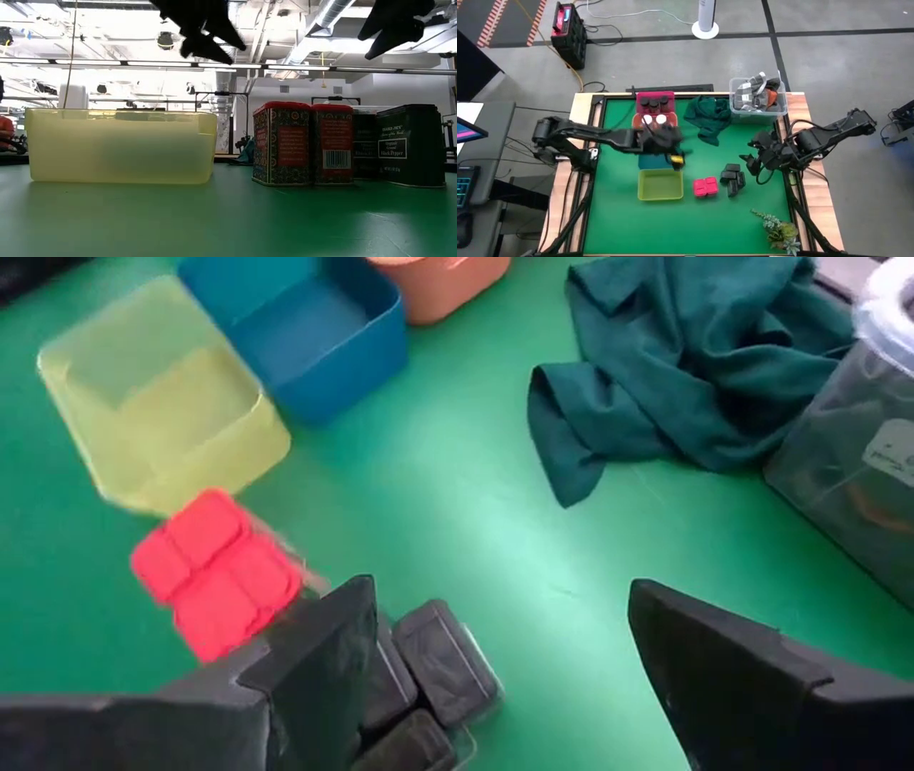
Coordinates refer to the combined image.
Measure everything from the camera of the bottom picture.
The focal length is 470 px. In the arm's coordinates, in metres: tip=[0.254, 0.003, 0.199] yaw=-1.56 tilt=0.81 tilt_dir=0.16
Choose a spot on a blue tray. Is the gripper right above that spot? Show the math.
Blue tray: at (327, 327)
Spot straight below the gripper: (526, 683)
Offset right in the image ≈ -0.170 m
Offset up in the image ≈ 0.318 m
Image right, in the arm's axes = (cos(yaw), sin(yaw)) = (cos(-1.56), sin(-1.56)) = (0.011, -1.000)
Image up, in the arm's axes = (-sin(yaw), cos(yaw)) = (1.000, 0.011)
Move = offset right × image right + offset up × image up = -0.170 × (0.011, -1.000) + 0.318 × (1.000, 0.011) = (0.316, 0.173) m
Goal = tip + move = (0.254, 0.003) + (0.316, 0.173) = (0.570, 0.176) m
Length of the move = √(0.316² + 0.173²) = 0.360 m
Lined up (within 0.02 m)? 0.360 ≥ 0.02, so no
